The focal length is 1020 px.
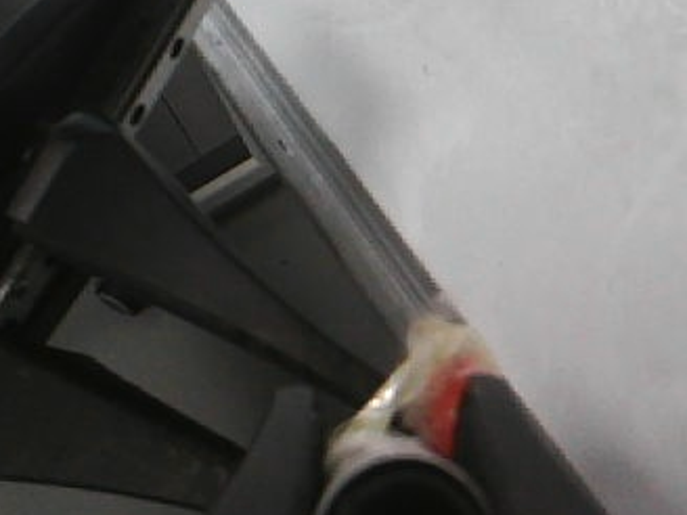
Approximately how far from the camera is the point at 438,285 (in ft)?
0.811

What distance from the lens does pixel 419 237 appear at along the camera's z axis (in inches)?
9.95

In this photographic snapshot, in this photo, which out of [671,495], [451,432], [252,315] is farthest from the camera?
[671,495]

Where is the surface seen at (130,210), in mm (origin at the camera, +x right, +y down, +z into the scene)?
(-34, -8, 166)

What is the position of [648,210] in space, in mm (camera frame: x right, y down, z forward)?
(63, -10, 211)

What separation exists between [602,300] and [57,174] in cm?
11.6

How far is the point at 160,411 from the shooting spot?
175 millimetres

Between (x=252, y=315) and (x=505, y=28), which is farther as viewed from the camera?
(x=505, y=28)

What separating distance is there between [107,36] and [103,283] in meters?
0.047

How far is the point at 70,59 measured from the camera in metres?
0.178

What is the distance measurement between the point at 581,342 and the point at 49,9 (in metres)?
0.126

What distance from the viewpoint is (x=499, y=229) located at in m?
0.236

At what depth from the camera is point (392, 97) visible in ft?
0.867

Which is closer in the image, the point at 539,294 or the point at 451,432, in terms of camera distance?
the point at 451,432

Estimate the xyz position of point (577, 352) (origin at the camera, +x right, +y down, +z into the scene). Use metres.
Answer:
(0.051, 0.021, 0.222)

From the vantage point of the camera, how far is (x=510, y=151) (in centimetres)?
23.7

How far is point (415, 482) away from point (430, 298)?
0.160 meters

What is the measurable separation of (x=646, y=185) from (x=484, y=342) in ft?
0.174

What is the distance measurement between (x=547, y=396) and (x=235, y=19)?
6.18 inches

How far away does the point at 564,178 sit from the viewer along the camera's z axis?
225 millimetres

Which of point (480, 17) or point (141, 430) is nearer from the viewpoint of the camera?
point (141, 430)

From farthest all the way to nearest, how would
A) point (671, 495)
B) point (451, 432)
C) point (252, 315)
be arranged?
1. point (671, 495)
2. point (252, 315)
3. point (451, 432)

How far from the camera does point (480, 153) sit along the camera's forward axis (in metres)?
0.242
